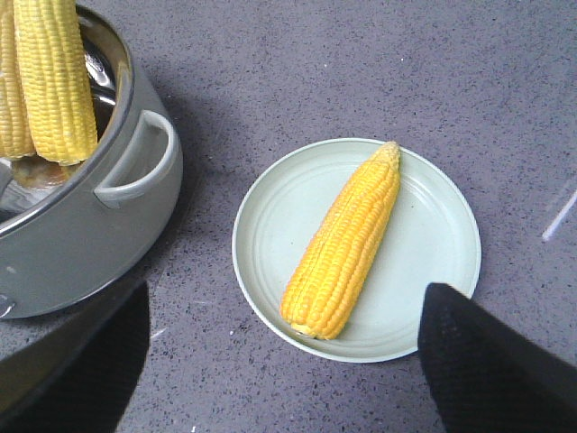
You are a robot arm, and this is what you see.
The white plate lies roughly 27.8cm from the fingertips.
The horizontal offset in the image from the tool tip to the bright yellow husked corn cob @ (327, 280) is 3.0cm right.
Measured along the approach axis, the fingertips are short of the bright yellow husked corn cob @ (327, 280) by 18.2cm.
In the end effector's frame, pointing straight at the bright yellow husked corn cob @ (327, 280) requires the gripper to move down.
